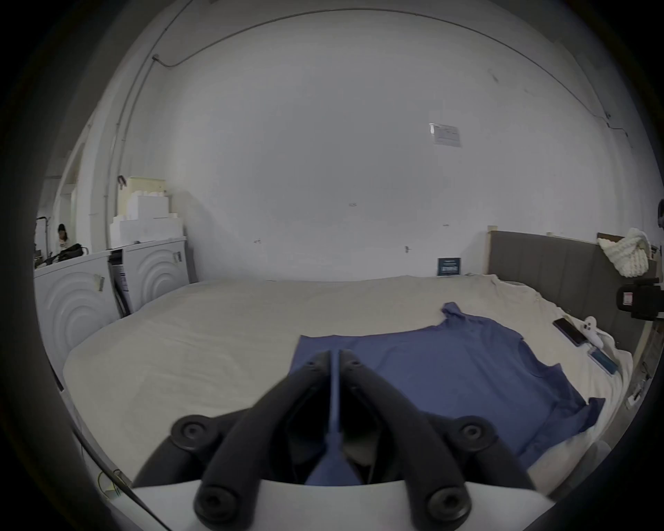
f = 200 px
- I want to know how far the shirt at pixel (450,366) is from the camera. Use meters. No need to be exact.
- 0.37 meters.
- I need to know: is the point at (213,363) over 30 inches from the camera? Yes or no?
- No.
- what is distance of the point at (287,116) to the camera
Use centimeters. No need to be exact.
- 106 centimeters.
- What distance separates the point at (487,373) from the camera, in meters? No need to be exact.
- 0.32 meters.
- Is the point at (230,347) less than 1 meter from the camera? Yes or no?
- Yes.
